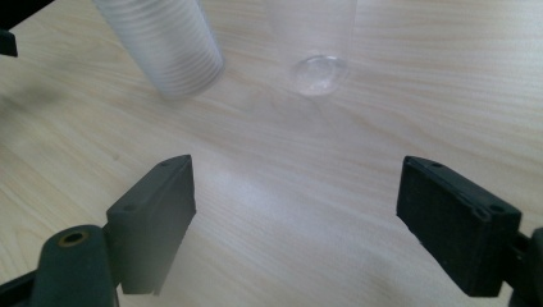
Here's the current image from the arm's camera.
Which is nearer to us in this shot, pixel x=53, y=192 or pixel x=429, y=197?
pixel x=429, y=197
Estimate the camera's range to pixel x=110, y=97. (Unit: millimetres)
270
Let me know the depth of pixel x=188, y=87. (Unit: millimetres)
236
In this image, is pixel x=172, y=105 over 200 mm away from the camera? Return a boolean.
True
Quick one: depth of pixel x=418, y=64? (Unit: millimetres)
207
How far back from the lens is pixel x=468, y=65? (Unit: millimetres)
196
